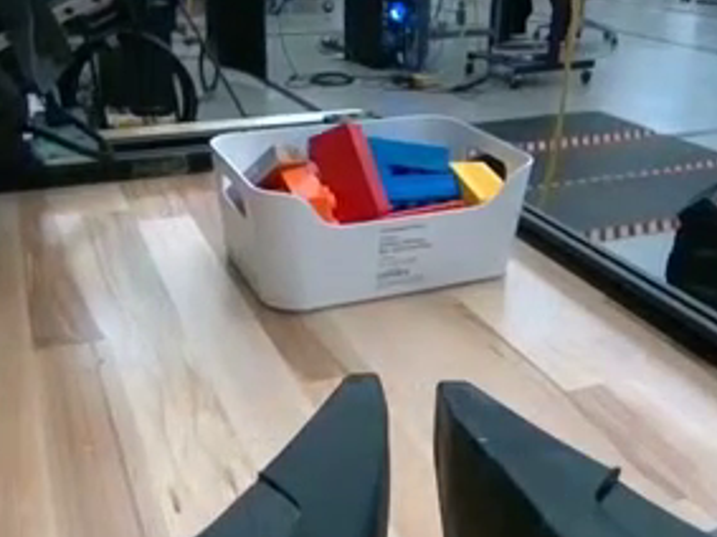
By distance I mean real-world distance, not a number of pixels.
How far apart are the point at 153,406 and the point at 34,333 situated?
108 millimetres

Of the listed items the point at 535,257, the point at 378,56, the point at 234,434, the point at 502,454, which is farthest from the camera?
the point at 378,56

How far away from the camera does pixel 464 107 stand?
14.674ft

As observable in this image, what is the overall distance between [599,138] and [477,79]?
110.0cm

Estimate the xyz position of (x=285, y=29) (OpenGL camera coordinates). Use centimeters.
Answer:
(-45.9, 148.8, -510.6)

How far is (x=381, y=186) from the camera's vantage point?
0.540 metres

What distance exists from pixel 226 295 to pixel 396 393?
15.0 centimetres

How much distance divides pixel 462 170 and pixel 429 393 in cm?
20.2

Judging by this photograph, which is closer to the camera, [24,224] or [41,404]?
[41,404]

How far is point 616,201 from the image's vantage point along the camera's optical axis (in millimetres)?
3325

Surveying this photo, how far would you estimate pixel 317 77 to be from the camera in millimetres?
4848

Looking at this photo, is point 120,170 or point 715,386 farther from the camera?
point 120,170

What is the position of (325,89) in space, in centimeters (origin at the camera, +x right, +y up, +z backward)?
(-18.8, 101.0, -465.7)

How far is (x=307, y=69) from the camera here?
4933mm

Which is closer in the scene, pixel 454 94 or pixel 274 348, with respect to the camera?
pixel 274 348

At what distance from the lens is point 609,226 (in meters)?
3.065

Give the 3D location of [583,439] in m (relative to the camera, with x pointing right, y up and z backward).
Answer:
(0.110, -0.084, -0.404)

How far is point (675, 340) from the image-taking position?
0.500 metres

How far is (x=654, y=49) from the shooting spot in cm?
526.3

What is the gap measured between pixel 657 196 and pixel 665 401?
3.189m

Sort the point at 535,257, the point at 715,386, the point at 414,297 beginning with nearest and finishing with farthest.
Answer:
1. the point at 715,386
2. the point at 414,297
3. the point at 535,257

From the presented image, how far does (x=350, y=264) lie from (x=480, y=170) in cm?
13.0

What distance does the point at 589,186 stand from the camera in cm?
348.1
